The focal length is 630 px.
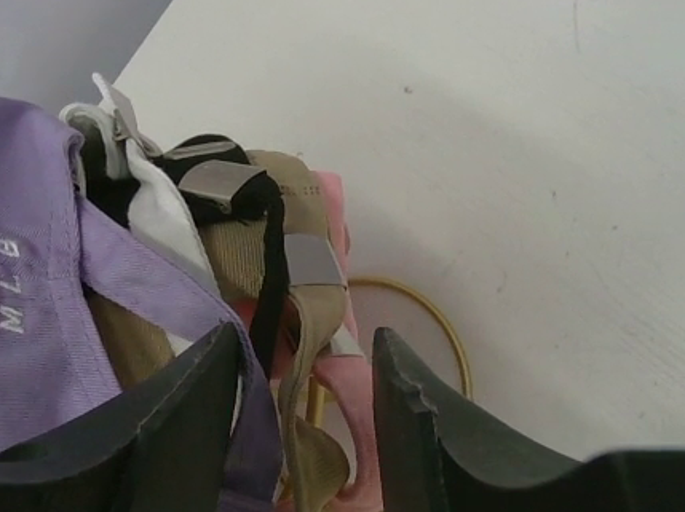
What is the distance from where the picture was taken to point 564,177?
13.57 inches

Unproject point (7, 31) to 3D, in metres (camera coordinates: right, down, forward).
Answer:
(-0.290, -0.194, 0.534)

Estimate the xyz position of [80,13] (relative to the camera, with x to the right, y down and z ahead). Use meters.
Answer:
(-0.238, -0.220, 0.564)

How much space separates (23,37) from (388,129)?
0.359m

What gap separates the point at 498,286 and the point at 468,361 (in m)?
0.045

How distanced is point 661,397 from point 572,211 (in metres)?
0.104

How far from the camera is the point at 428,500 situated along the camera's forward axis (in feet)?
0.239

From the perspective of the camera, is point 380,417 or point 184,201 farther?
point 184,201

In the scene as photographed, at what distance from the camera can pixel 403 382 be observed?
0.351 feet

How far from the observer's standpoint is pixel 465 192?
14.62 inches

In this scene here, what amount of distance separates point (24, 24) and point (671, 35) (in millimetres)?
503

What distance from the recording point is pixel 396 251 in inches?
15.12

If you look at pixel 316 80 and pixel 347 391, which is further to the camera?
pixel 316 80

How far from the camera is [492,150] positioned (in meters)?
0.369

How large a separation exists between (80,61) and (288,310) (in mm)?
529

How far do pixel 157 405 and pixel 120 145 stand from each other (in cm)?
11.2

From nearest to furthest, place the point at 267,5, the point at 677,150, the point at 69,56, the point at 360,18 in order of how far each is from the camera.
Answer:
the point at 677,150 < the point at 360,18 < the point at 267,5 < the point at 69,56

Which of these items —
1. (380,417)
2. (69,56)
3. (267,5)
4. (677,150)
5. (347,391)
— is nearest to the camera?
(380,417)

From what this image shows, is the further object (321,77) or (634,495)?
(321,77)

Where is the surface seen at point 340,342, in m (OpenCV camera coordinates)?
(0.000, 0.022, 0.163)

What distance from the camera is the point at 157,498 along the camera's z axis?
79 millimetres

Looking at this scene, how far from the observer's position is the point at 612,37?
350mm

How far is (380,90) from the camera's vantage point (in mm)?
419
